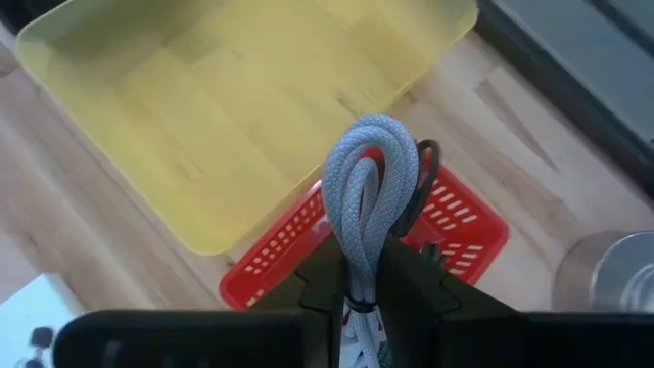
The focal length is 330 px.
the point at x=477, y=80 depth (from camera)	0.301 metres.
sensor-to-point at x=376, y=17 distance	0.303 metres.
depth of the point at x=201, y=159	0.261 metres.
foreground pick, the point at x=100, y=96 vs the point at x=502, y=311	The point at x=502, y=311.
